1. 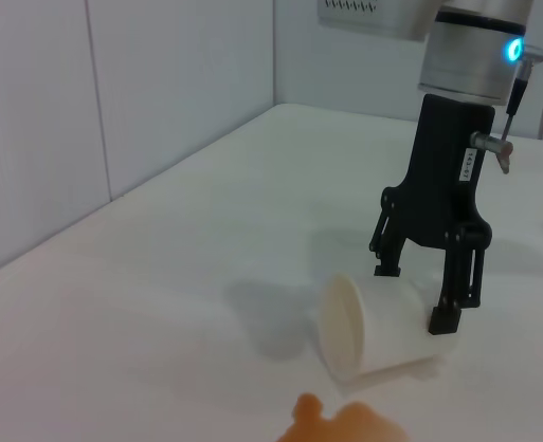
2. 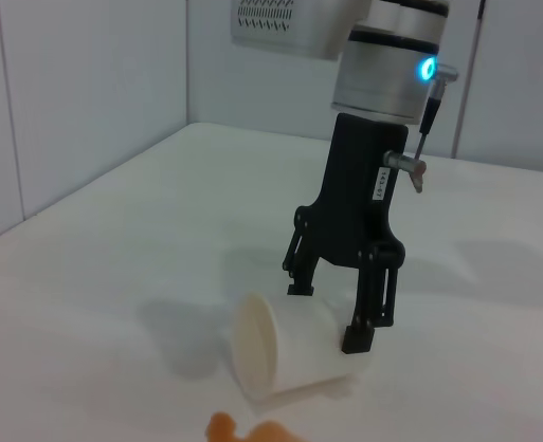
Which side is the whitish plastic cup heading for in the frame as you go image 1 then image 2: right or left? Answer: Left
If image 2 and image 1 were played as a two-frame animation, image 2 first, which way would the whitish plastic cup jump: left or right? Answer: Right
